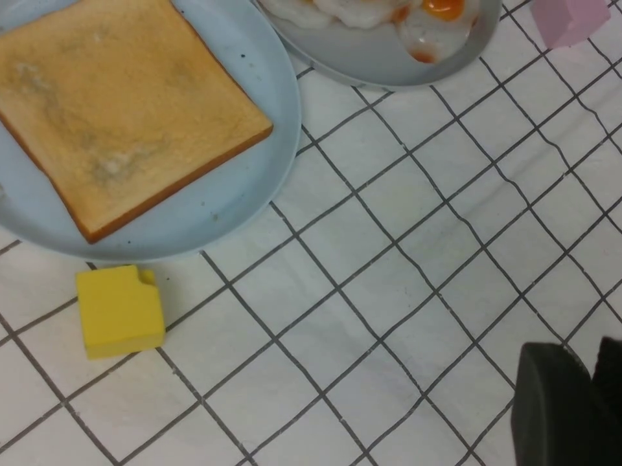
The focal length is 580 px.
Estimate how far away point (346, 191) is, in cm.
37.3
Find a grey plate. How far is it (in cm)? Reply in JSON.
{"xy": [372, 62], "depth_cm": 40.2}
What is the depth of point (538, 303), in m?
0.39
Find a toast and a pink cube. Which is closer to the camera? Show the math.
Toast: pixel (109, 91), depth: about 31.3 cm
Pink cube: pixel (567, 18), depth: about 42.6 cm
Depths: 31.3 < 42.6
Closer: toast
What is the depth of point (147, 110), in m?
0.32
